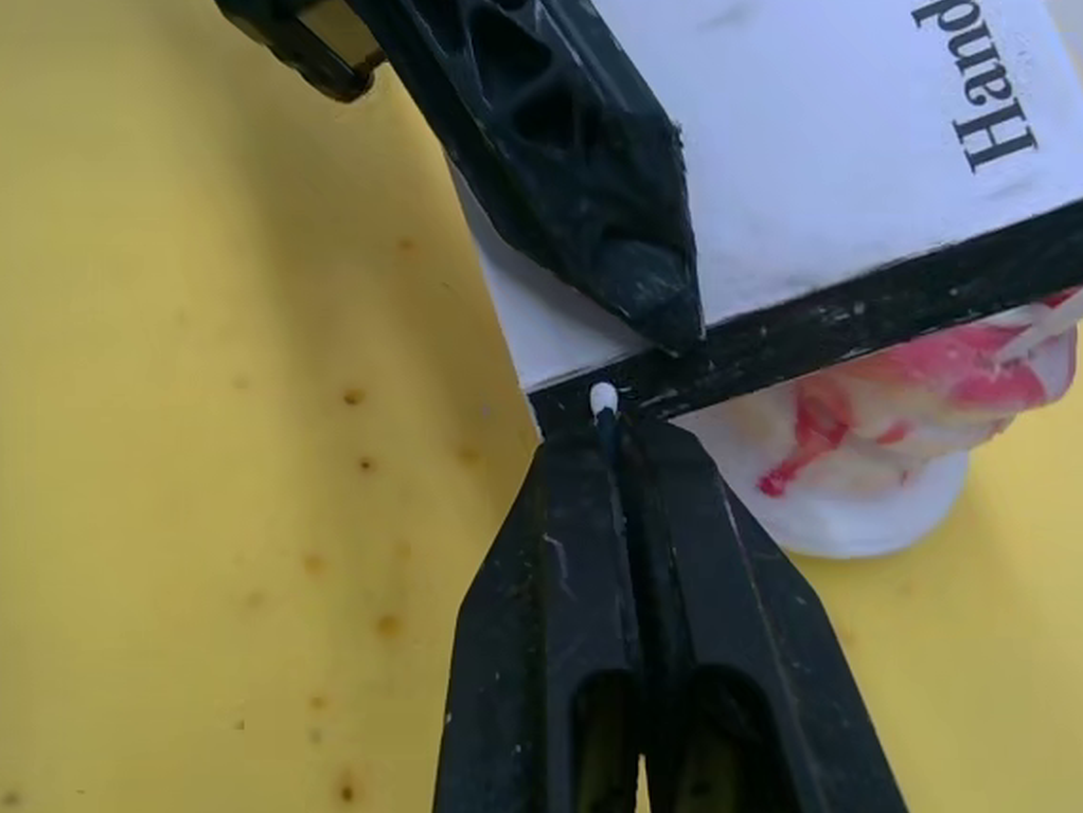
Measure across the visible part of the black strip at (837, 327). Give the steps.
Real span ≈ 1.1 cm
Edge pixels: (825, 291), (848, 359)
Span in pixels = √((848 − 825)² + (359 − 291)²) = 72 px
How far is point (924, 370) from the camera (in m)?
0.154
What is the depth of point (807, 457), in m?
0.182
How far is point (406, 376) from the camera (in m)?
0.185
